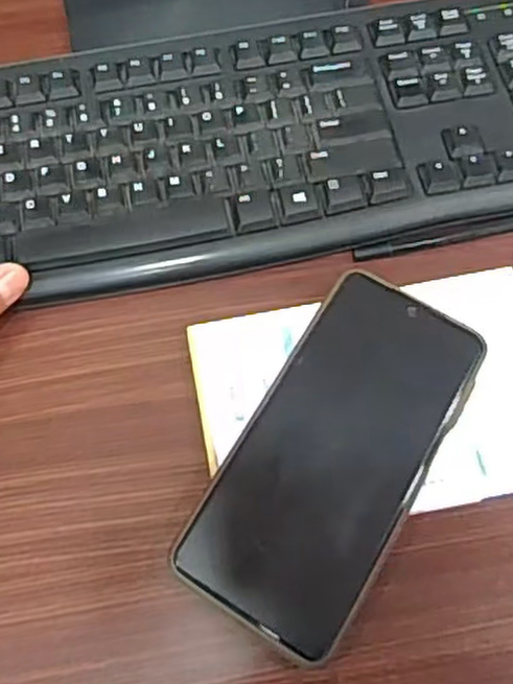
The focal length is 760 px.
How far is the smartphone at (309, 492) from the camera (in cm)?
33.8
